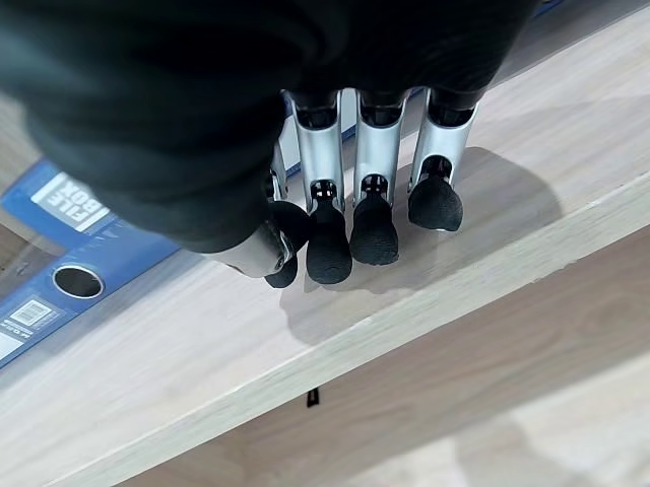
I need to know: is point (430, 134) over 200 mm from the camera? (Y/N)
N
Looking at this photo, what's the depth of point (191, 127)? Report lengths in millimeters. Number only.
46
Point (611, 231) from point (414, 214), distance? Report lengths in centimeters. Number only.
5.7
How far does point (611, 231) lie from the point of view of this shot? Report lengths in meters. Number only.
0.095
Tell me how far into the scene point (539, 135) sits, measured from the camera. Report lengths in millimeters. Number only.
115
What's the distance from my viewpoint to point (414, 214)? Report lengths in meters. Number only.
0.105
